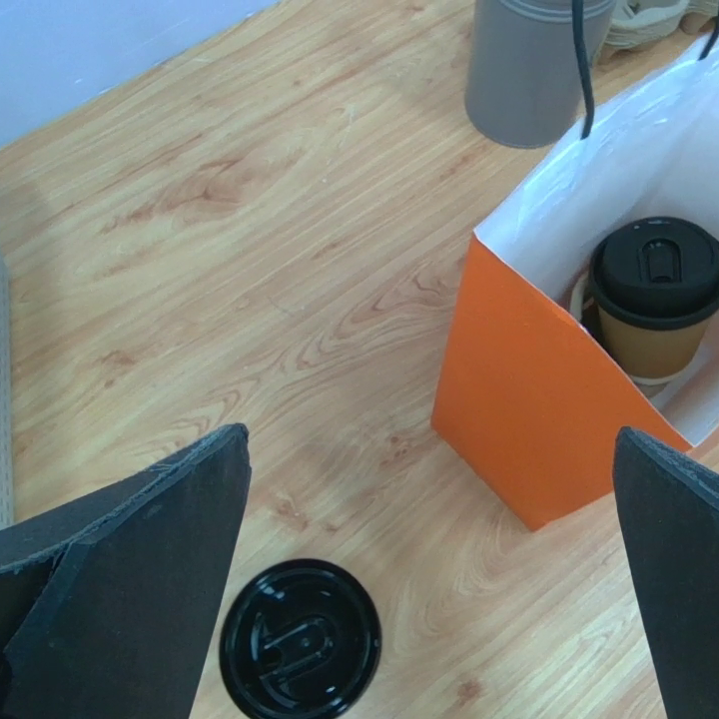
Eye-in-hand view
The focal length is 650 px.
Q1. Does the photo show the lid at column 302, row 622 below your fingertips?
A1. Yes

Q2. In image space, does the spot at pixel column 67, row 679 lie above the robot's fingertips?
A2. No

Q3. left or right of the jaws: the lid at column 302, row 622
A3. Left

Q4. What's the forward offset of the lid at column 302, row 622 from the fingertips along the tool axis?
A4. Roughly 45 mm

